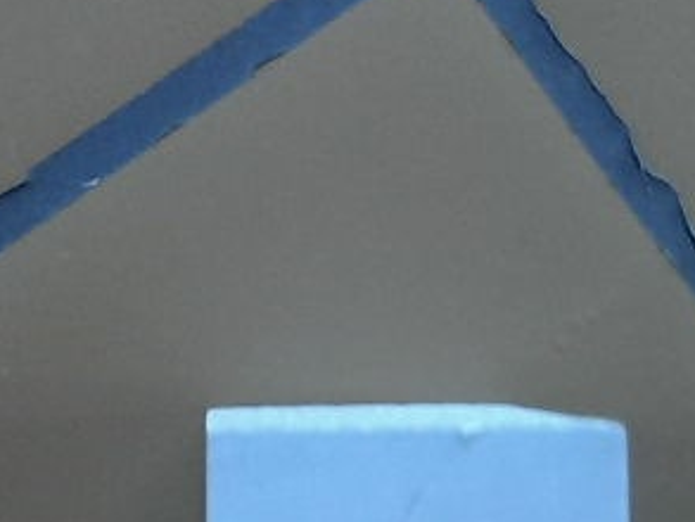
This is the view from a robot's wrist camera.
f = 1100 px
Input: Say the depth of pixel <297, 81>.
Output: around 21.4 cm
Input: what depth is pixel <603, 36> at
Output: around 22.2 cm
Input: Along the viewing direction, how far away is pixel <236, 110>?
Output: around 21.2 cm
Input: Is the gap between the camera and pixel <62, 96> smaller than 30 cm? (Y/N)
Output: Y
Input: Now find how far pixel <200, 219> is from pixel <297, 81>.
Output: around 3.3 cm
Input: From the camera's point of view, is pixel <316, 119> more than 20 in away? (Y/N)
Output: N
